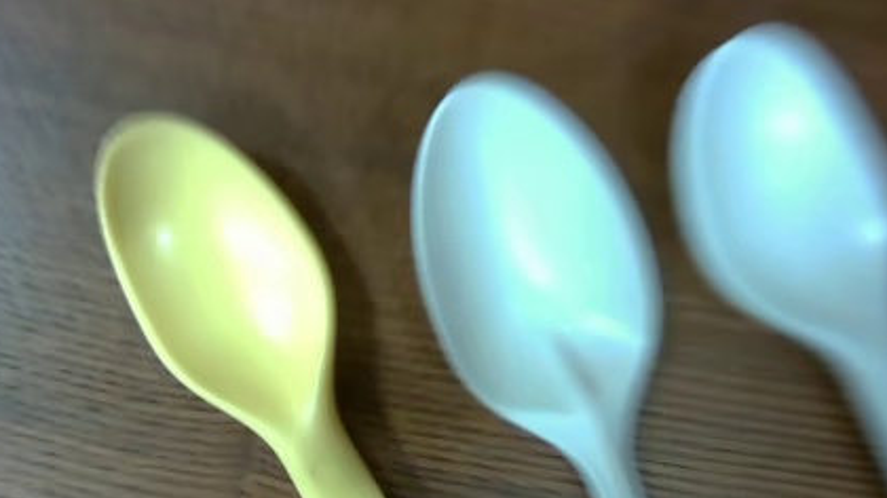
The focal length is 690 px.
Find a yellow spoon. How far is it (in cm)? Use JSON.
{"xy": [220, 271], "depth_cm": 11.7}
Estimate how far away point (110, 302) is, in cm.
12.6
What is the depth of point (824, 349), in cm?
12.1
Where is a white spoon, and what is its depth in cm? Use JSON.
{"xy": [535, 266], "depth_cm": 11.5}
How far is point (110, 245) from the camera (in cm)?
11.4
